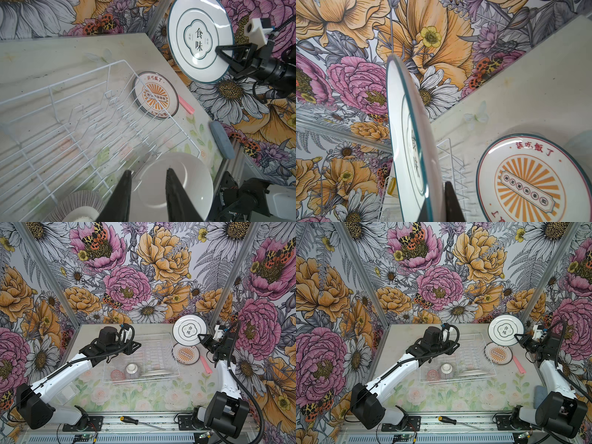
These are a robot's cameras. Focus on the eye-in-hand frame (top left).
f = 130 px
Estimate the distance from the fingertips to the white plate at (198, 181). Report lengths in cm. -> Approximately 19.2cm.
